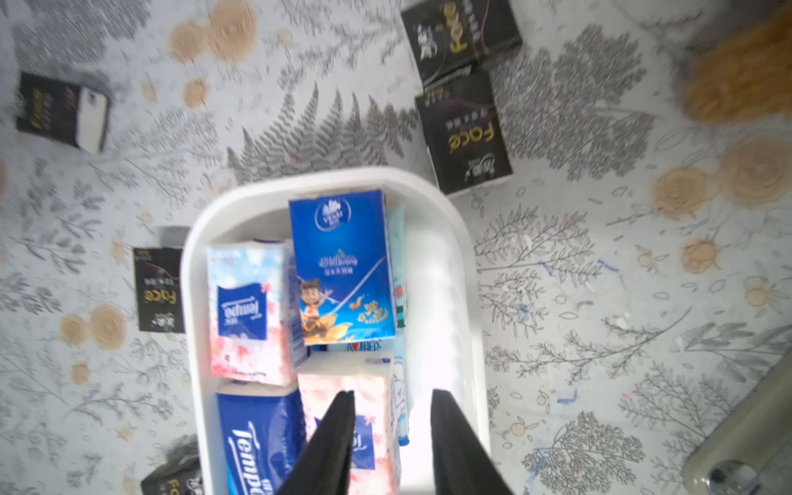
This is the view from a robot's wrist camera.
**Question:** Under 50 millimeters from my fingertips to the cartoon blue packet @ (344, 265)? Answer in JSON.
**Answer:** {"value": false}

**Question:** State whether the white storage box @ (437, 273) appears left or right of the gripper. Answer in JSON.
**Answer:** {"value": "right"}

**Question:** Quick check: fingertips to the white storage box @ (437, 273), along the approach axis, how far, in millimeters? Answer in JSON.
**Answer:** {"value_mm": 108}

